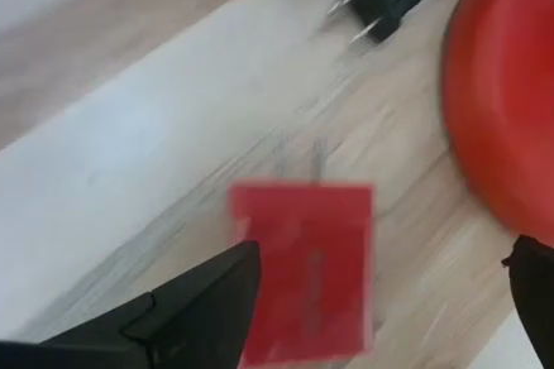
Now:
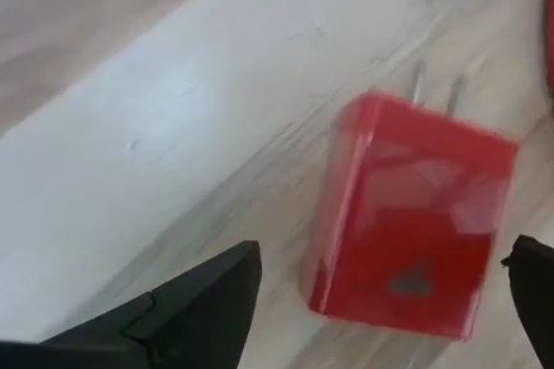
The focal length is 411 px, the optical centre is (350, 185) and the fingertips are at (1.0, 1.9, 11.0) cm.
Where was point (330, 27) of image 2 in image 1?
[264, 82]
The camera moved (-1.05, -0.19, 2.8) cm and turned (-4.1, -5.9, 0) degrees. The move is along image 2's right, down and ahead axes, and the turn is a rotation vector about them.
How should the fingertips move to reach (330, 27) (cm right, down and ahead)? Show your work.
Match in image 1: (264, 82)
Lens distortion: small
Without the rotation = (264, 82) rotated by (4.1, 5.9, 0) degrees = (306, 52)
Shift in y = 52 − 27 = 25 px
Pixels from centre = 52 − 185 = -133 px
Depth = (focal length × move down − pixels from centre × move ahead) / shift = (411 × (-0.19) − (-133) × 2.8) / 25 = (-78.09 − (-372.4)) / 25 = 294.31 / 25 = 11.8 cm
Right of the camera = (x − centre x) × depth / focal length = (330 − 350) × 11.8 / 411 = -0.6 cm
Down from the camera = (y − centre y) × depth / focal length = (27 − 185) × 11.8 / 411 = -4.5 cm
From the fingertips = (right, down, depth) − fingertips = (-0.6, -4.5, 11.8) − (1.0, 1.9, 11.0) = (-1.6, -6.4, 0.8) cm
Between the fingers? no
